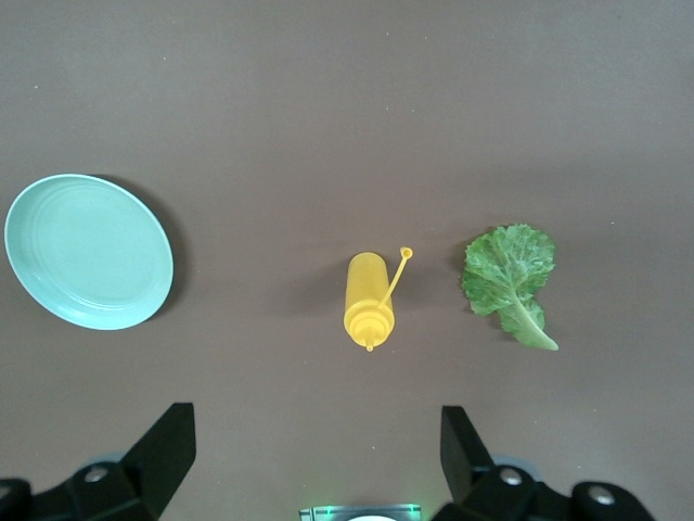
Query: To spot the mint-green plate at x=88, y=249 near the beginning of an edge-to-edge sweep of the photo, should the sweep begin at the left or right edge?
Result: left
Query: When the leaf is spotted before the yellow squeeze bottle at x=370, y=319 during a straight side-to-side glance across the photo, toward which side, left or right, is the glance moving?
Result: left
Query: When adding a border on one side to centre the leaf, which side is left without a border, left or right?
Result: left
Query: Suppose a fan blew on the mint-green plate at x=88, y=249 from the side that faces the centre of the picture. Which way would it get pushed, left or right?
Result: left
